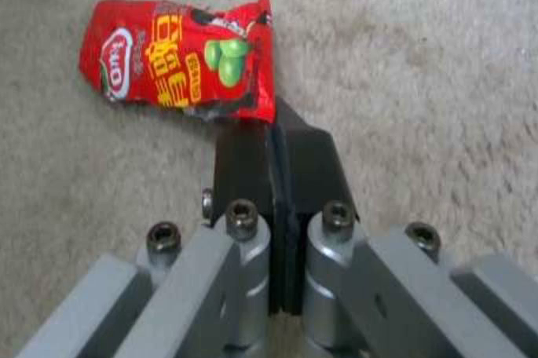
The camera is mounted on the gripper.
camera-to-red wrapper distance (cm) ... 13.1
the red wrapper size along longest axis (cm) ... 7.1
